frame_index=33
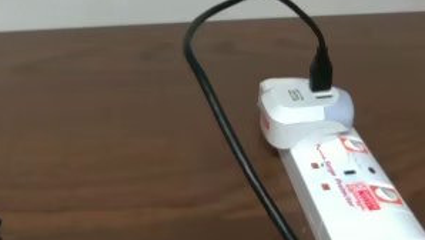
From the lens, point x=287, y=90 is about 386 millimetres away.
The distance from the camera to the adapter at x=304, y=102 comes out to 370 millimetres.
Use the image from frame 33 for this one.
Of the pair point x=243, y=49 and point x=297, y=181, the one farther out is point x=243, y=49.
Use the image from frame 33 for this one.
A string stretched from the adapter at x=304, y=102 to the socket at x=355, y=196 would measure 90 millimetres.
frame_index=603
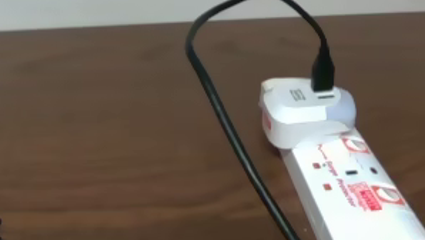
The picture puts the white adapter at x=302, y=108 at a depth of 364 millimetres.
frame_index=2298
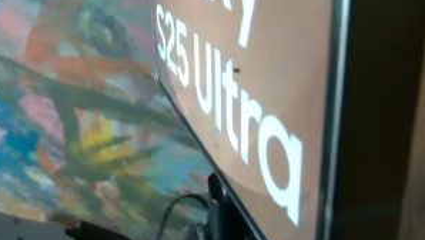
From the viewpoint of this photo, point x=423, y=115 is 310 millimetres away.
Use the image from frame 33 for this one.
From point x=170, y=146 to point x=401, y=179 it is 185 millimetres.
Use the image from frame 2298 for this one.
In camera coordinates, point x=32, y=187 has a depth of 1389 millimetres.
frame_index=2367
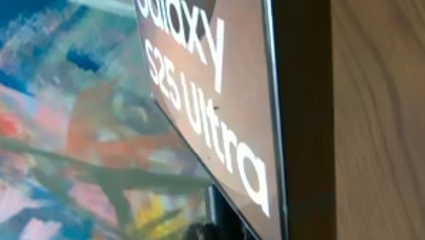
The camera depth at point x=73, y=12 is 756 millimetres.
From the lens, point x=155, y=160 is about 1029 millimetres away.
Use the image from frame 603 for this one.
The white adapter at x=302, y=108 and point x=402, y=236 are 121 millimetres apart.
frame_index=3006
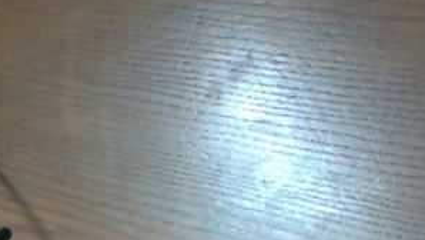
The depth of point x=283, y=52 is 202 millimetres.
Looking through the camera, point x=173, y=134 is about 237 millimetres away.
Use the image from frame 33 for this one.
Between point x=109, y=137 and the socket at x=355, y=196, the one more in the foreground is the socket at x=355, y=196.
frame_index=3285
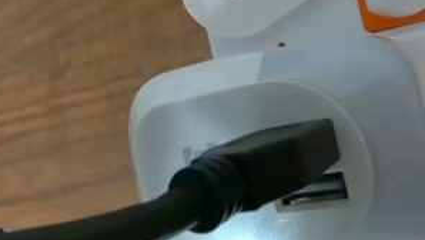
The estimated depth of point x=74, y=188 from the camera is 195 millimetres.
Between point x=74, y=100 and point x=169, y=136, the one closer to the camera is point x=169, y=136.
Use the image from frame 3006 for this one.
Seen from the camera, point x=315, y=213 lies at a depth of 234 millimetres.
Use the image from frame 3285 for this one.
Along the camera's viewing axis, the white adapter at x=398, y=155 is 82 millimetres out.
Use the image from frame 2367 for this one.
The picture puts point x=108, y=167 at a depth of 1046 millimetres.
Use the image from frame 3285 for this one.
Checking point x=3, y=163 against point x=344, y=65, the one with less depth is point x=344, y=65.
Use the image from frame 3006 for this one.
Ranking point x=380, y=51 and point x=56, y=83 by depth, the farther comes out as point x=56, y=83.
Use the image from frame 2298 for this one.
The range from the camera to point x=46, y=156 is 1255 millimetres.
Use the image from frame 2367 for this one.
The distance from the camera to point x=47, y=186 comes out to 1093 millimetres.
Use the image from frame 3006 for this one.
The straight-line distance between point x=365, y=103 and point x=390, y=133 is 18 millimetres.
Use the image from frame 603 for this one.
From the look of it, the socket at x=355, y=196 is 312 millimetres from the camera.
